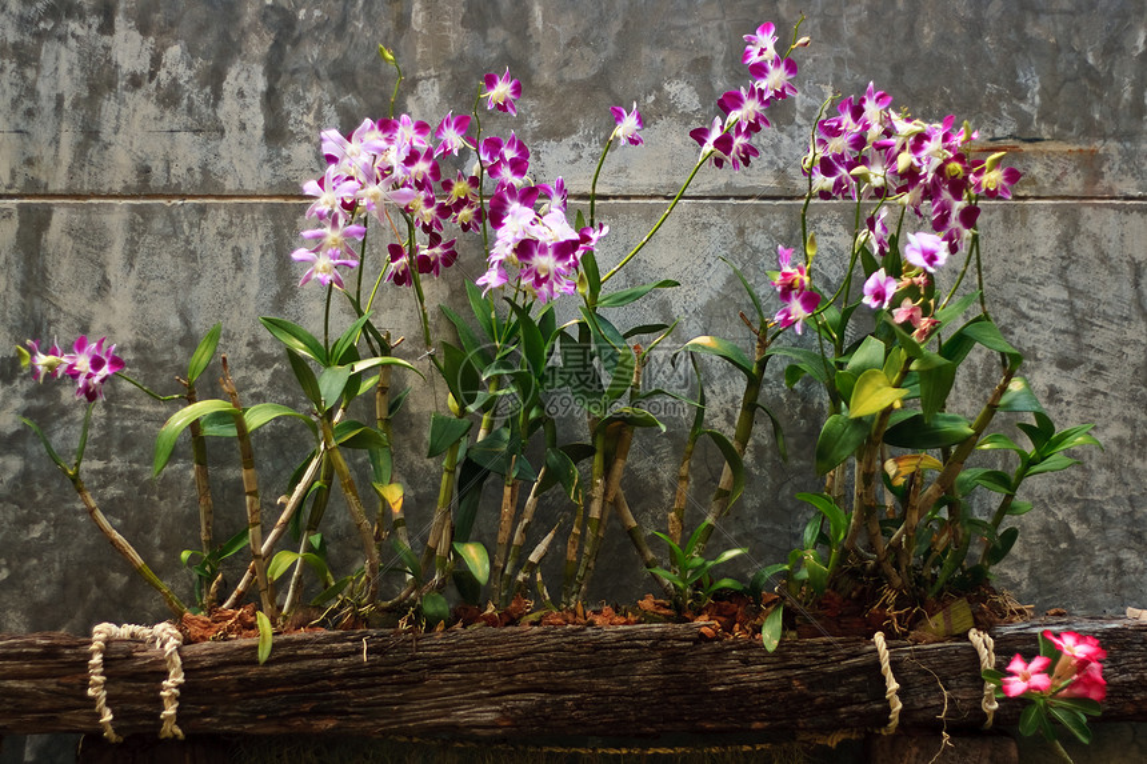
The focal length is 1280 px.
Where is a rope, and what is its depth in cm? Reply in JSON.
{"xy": [168, 687], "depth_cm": 150.2}
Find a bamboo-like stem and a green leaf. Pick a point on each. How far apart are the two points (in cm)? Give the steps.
Bamboo-like stem: pixel (250, 495), depth ≈ 157.9 cm
Green leaf: pixel (928, 431), depth ≈ 152.7 cm
Gap in the image plane ≈ 82.6 cm
Depth gap = 157.9 - 152.7 = 5.2 cm
Total distance = sqrt(gap in the image plane^2 + depth gap^2) = sqrt(82.6^2 + 5.2^2) = 82.8 cm
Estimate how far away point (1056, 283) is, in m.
1.83
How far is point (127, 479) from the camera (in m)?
1.79
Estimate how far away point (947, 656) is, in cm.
154.6
